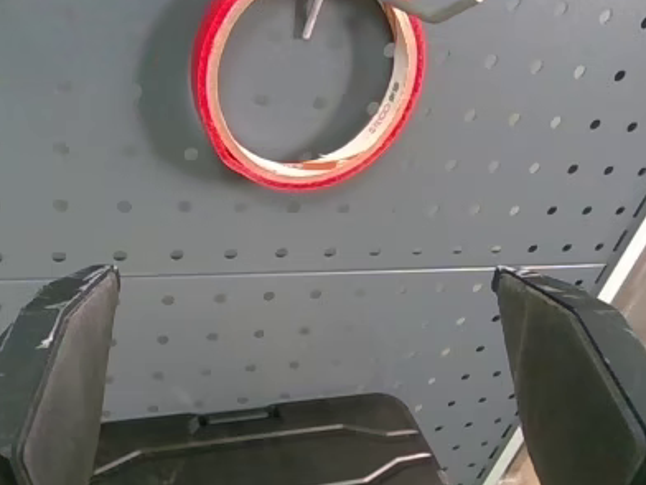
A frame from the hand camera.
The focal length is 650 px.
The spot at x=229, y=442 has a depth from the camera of 12 inches.
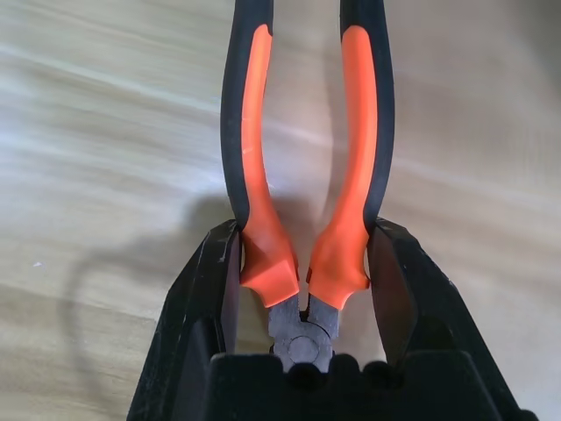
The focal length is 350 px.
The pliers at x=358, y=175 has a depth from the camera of 4 inches.
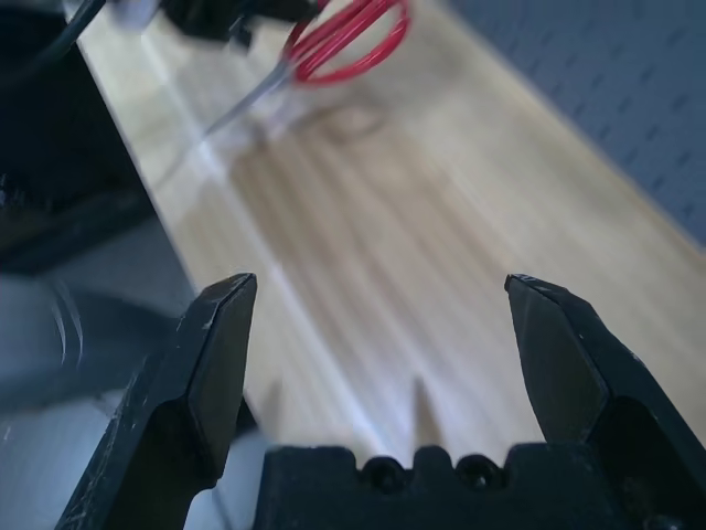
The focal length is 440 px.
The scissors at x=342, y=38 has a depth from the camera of 12 inches.
